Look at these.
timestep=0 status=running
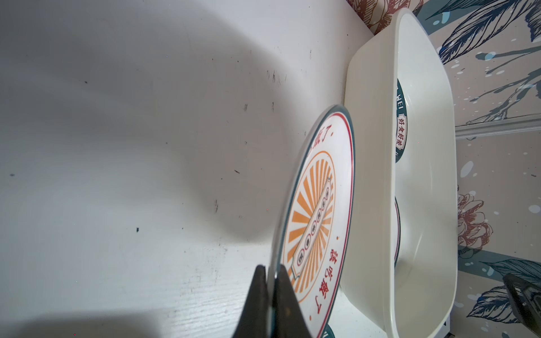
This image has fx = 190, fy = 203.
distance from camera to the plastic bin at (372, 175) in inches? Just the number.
9.6

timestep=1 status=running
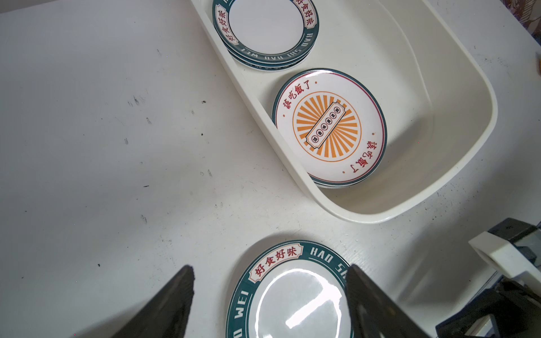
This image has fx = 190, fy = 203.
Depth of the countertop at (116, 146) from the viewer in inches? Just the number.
10.5

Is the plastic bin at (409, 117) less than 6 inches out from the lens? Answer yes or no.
No.

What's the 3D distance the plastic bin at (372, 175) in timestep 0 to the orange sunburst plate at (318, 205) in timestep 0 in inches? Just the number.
4.9

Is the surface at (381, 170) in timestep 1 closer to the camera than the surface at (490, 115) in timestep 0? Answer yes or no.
Yes.

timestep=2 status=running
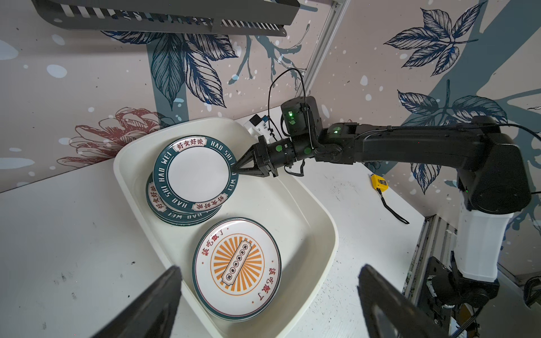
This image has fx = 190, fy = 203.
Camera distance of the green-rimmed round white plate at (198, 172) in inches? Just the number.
18.1

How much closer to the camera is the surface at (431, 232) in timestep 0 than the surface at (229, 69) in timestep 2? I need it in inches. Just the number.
6.2

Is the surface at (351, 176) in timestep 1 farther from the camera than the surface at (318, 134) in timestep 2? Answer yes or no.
No.

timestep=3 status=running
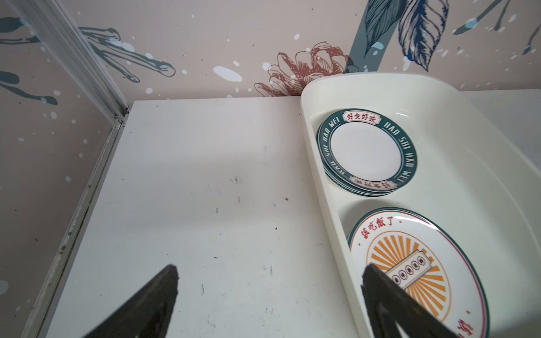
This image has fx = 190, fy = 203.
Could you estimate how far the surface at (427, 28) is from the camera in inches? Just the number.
16.1

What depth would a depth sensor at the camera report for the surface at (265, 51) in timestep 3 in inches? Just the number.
16.1

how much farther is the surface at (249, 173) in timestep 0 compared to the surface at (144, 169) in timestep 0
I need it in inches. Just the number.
2.3

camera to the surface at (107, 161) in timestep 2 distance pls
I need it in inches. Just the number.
18.5

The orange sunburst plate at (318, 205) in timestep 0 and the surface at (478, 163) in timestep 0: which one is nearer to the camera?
orange sunburst plate at (318, 205) in timestep 0

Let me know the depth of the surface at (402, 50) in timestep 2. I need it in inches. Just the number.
24.2

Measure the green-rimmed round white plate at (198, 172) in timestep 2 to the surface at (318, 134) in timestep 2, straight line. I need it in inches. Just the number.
11.4

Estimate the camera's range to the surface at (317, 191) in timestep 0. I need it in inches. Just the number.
6.1

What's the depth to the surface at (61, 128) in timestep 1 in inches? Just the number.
10.3

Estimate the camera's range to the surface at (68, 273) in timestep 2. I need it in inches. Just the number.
12.8

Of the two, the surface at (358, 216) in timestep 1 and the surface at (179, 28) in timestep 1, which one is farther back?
surface at (179, 28) in timestep 1

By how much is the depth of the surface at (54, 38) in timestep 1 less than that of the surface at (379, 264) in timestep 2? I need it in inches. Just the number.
8.9

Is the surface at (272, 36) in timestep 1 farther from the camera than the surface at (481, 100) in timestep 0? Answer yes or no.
No.

